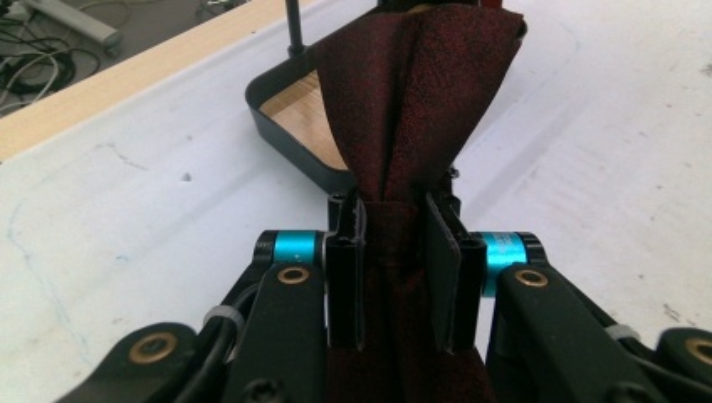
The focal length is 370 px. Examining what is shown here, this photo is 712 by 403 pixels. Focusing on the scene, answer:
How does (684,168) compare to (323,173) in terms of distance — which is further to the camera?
(684,168)

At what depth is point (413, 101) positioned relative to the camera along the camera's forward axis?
8.0 centimetres

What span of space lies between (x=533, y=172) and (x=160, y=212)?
0.769ft

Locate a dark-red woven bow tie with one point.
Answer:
[412,93]

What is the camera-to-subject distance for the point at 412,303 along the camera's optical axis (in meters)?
0.086

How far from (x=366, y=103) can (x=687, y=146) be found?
0.280 m

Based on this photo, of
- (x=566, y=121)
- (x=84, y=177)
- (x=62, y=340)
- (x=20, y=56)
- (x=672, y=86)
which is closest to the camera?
(x=62, y=340)

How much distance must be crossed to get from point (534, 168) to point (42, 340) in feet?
0.960

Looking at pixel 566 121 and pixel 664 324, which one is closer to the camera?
pixel 664 324

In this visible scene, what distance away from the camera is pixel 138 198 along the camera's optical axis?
0.222m

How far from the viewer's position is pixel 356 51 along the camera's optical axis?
0.285 feet

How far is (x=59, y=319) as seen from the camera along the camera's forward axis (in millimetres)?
185

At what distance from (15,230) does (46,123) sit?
0.110 m

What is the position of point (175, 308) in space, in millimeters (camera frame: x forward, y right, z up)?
(189, -94, -55)

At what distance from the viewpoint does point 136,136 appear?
247mm

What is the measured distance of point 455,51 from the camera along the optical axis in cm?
7.8

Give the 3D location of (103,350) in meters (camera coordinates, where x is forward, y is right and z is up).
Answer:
(0.178, -0.125, -0.073)

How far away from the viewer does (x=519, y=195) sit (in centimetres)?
22.7
